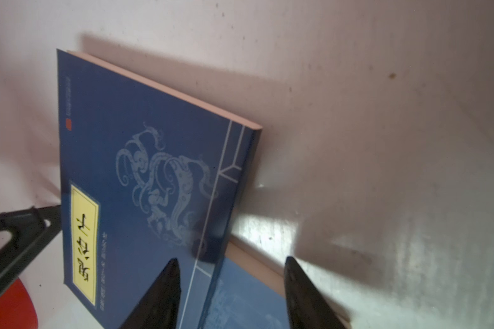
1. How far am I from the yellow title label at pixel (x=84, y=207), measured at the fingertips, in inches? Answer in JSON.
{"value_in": 4.8}
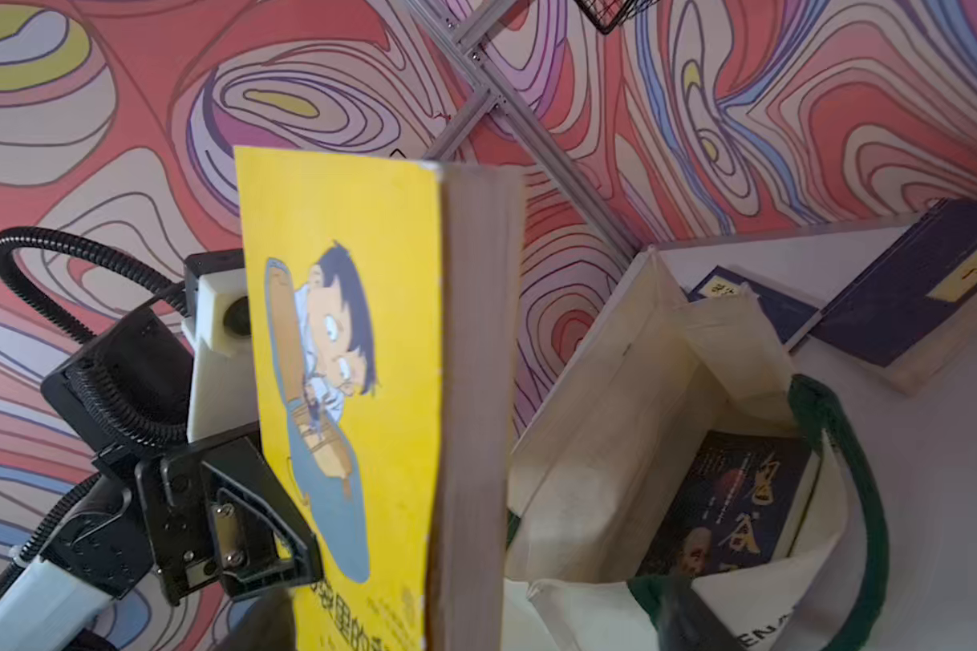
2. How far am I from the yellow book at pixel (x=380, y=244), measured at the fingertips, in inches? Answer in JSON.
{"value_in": 2.7}
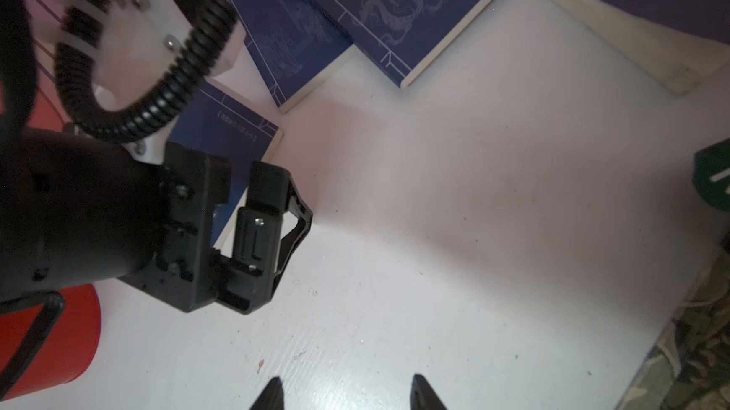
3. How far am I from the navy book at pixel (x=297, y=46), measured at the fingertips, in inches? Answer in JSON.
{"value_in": 9.6}
